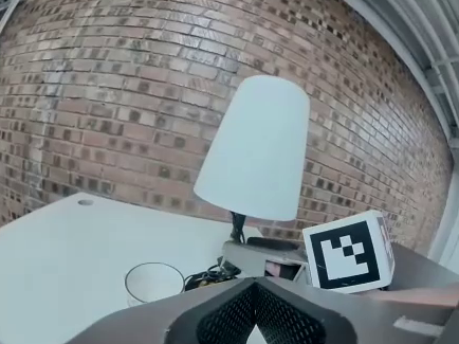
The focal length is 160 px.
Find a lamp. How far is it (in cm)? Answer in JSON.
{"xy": [252, 168], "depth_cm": 17.1}
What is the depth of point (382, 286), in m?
0.09
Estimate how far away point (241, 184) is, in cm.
17.1
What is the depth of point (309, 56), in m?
0.62
